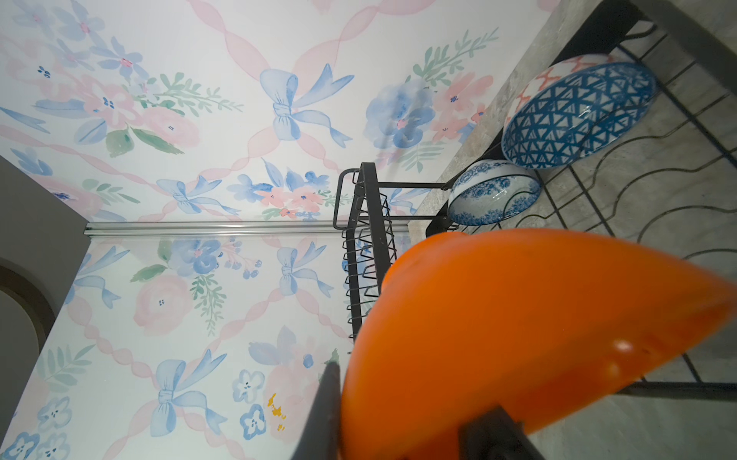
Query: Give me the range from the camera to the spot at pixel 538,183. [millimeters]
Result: Approximately 329 mm
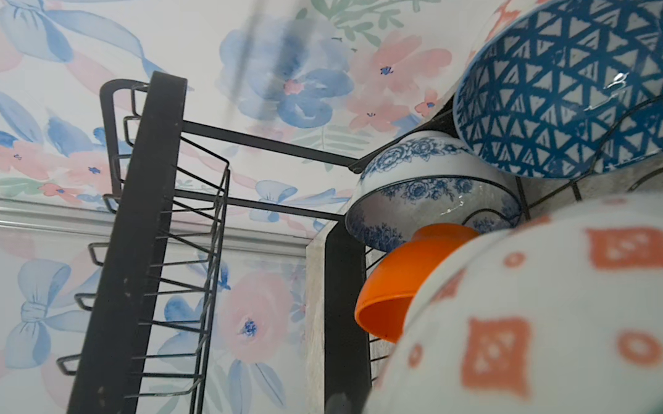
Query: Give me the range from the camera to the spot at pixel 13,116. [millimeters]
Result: Approximately 491 mm
